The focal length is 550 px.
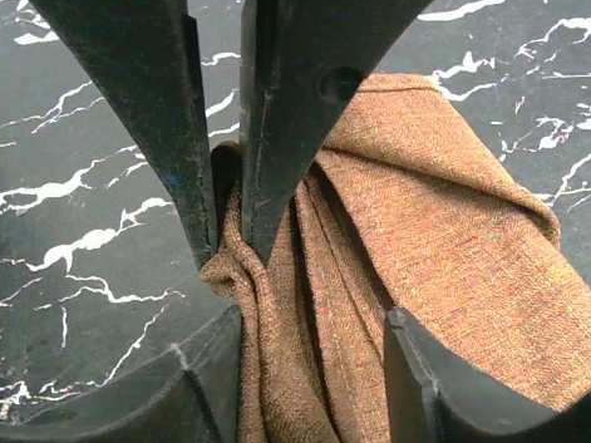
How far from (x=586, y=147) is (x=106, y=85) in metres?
0.205

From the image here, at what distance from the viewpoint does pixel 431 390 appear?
0.269 ft

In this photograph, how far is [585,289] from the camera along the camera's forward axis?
176 mm

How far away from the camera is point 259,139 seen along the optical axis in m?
0.108

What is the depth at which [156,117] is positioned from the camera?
3.95 inches

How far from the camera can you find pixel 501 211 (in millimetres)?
195

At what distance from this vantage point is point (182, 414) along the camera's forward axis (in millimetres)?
80

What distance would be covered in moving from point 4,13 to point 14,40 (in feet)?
0.087

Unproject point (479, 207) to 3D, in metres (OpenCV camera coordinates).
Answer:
(0.069, -0.005, 0.197)

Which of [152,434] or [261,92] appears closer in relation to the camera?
[152,434]

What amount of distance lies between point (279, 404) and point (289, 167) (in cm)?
6.4

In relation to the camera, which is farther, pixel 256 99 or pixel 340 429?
pixel 340 429

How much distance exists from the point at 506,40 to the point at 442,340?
16.6 centimetres

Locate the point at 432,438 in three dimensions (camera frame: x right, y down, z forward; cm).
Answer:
(1.7, 2.8, 6.7)

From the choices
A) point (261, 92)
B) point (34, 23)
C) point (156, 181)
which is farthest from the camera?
point (34, 23)

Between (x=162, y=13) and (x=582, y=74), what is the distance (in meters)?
0.232

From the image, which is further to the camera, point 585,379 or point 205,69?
point 205,69

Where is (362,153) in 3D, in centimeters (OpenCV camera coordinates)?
(2.6, -2.6, 20.9)

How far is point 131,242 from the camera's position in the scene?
0.735ft

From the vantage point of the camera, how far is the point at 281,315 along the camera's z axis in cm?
17.0

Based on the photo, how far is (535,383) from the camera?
0.538ft

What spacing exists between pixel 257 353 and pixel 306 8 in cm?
9.0

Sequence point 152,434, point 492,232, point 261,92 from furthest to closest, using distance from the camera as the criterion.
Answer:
point 492,232
point 261,92
point 152,434
